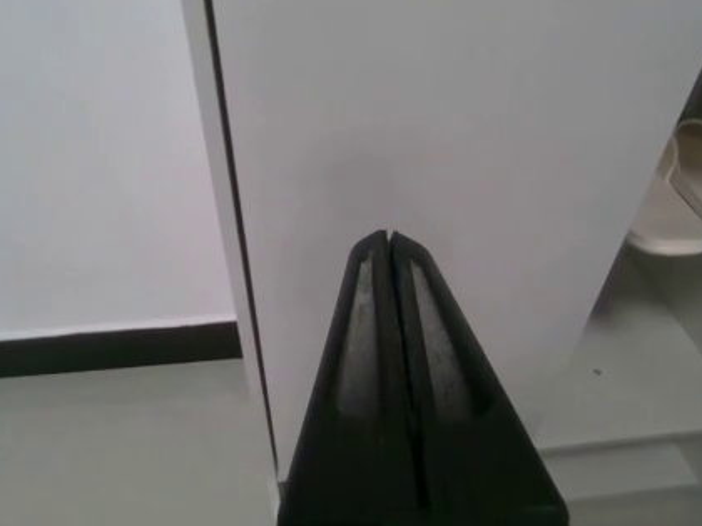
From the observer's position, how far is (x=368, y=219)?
298mm

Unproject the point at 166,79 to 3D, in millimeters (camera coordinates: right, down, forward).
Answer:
(-173, -172, 514)

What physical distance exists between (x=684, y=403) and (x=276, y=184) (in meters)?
0.516

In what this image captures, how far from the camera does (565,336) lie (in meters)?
0.401

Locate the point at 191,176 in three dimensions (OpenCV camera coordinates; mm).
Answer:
(-170, -92, 584)

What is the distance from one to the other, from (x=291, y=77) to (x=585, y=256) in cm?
21.8

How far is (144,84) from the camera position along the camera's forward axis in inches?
20.31

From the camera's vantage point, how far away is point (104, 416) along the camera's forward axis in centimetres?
69.7

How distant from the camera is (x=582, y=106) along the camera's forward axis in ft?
0.904

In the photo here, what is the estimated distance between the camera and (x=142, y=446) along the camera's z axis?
2.193 feet

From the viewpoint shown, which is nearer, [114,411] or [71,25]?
[71,25]

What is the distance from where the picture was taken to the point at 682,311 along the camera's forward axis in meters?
0.641

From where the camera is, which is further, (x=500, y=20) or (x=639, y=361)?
(x=639, y=361)

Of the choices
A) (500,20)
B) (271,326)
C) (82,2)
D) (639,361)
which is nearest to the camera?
(500,20)

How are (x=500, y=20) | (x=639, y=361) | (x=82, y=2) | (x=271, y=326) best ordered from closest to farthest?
(x=500, y=20) < (x=271, y=326) < (x=82, y=2) < (x=639, y=361)

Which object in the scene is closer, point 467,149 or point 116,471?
point 467,149

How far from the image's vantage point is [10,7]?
1.515ft

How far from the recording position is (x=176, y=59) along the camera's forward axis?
50.3cm

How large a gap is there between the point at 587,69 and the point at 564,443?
0.393m

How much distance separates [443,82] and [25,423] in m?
0.691

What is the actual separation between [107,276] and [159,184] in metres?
0.152

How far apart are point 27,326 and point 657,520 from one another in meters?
0.794

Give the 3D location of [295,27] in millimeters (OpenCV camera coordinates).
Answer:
(-23, -96, 226)
